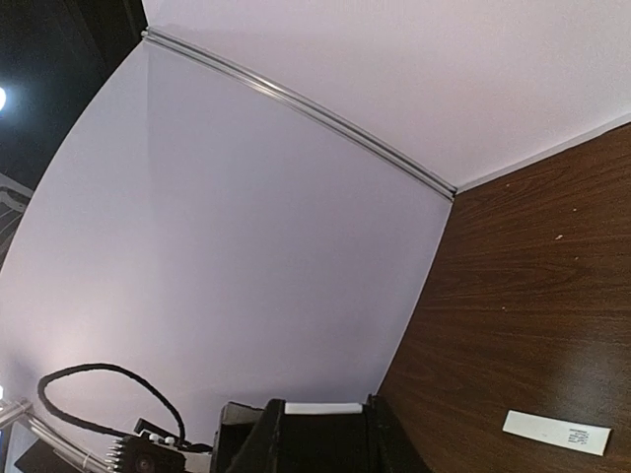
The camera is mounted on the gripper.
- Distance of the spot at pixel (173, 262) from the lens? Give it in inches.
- 26.5 in
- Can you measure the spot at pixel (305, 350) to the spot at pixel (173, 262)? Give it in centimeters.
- 34.8 cm
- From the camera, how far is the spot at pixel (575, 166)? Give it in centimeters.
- 42.9 cm
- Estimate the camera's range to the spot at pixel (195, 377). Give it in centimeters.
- 64.8 cm
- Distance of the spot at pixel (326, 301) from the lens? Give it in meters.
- 0.742 m
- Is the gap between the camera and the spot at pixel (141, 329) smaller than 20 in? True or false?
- false
